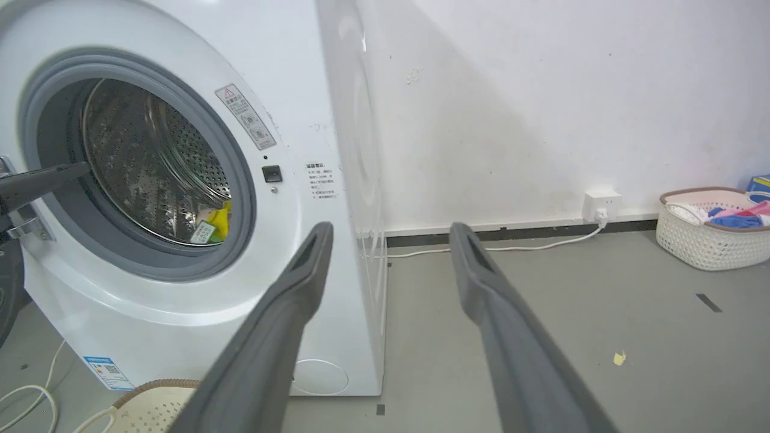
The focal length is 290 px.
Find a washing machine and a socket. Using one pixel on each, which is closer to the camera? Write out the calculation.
Washing machine: pixel (201, 94), depth ≈ 33.9 cm
Socket: pixel (600, 199), depth ≈ 88.3 cm
Depths: 33.9 < 88.3
Answer: washing machine
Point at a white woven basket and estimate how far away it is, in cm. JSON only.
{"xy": [712, 247], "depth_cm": 72.7}
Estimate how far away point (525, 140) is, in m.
0.847
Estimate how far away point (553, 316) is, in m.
0.707
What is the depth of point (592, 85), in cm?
77.0
